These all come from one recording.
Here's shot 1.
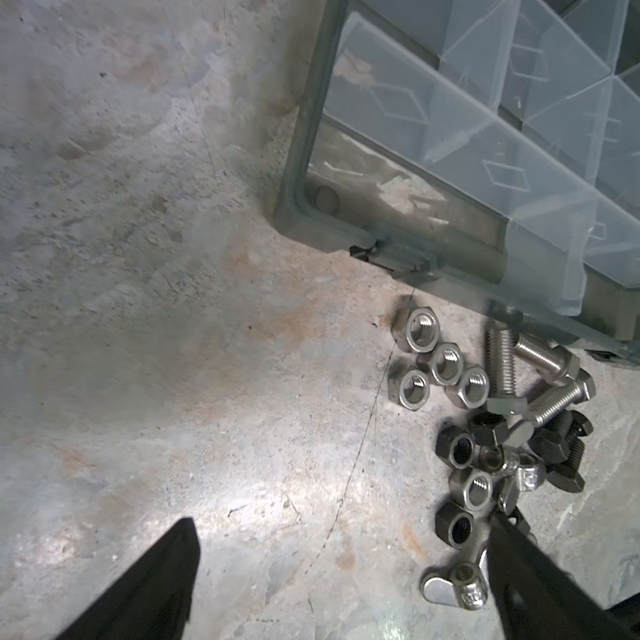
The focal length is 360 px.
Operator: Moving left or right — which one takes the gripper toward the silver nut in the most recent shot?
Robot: right
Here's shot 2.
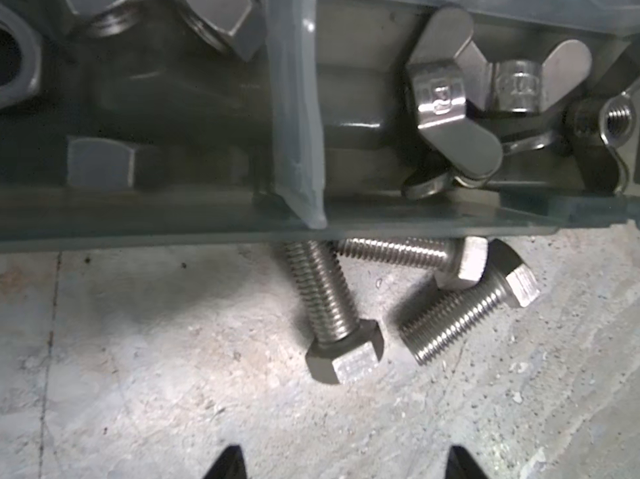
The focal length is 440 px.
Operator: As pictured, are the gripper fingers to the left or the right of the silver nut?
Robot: right
